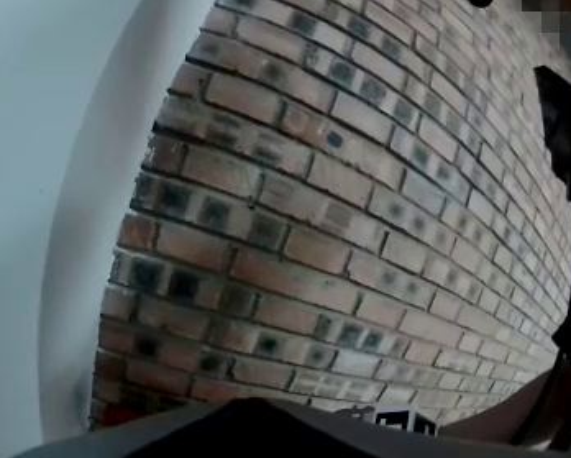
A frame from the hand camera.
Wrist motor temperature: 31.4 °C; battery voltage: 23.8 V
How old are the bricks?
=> I can't tell the bricks' age from a photo.
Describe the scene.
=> A tilted, wide-angle view shows a wall of brown and tan bricks with dark patches, curving across the frame. A smooth, pale bluish-white surface runs down the left side. Dark shapes sit along the bottom and right edges, with a small black-and-white patterned item near the bottom.
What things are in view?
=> Brick wall, pale smooth surface, dark shapes, black-and-white patterned item
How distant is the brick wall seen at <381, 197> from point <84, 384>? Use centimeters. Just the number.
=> 60
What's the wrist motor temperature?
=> 31.4 °C
